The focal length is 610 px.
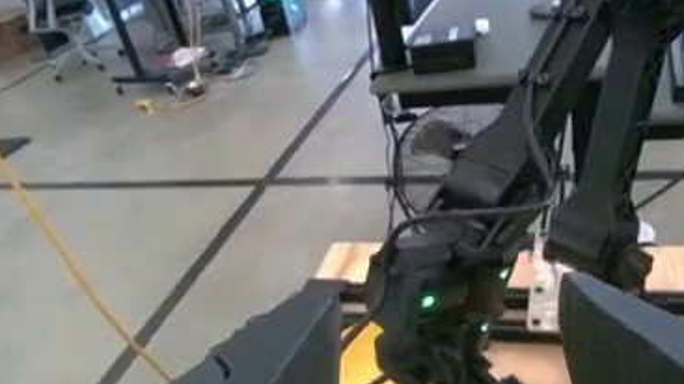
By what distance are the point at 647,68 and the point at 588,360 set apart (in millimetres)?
520

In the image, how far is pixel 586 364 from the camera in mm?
91

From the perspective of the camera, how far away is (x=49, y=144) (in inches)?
154.52

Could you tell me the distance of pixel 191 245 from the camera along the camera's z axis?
2.565 meters

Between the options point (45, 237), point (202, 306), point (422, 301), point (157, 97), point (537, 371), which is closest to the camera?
point (422, 301)

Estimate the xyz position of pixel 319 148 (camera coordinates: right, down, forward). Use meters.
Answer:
(-0.104, -0.220, 3.055)

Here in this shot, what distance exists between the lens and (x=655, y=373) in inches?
2.80

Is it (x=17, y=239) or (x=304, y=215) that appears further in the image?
(x=17, y=239)

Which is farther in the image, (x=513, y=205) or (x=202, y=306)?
(x=202, y=306)

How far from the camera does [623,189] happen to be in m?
0.583

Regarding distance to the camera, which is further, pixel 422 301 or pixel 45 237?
pixel 45 237

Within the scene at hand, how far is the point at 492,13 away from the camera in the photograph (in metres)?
1.249

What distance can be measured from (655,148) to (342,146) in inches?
56.57

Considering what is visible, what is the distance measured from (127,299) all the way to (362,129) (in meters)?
1.421

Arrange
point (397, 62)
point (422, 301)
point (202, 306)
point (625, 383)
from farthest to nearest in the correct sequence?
1. point (202, 306)
2. point (397, 62)
3. point (422, 301)
4. point (625, 383)

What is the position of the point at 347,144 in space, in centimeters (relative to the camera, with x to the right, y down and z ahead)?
(3.6, -23.8, 303.3)

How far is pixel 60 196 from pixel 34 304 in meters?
0.954

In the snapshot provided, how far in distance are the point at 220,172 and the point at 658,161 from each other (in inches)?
79.29

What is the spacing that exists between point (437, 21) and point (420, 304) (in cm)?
82.4

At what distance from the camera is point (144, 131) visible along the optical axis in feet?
12.386

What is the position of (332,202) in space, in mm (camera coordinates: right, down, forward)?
(-33, 43, 2596)

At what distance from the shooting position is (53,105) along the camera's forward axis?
15.140ft

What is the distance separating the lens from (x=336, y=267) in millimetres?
871
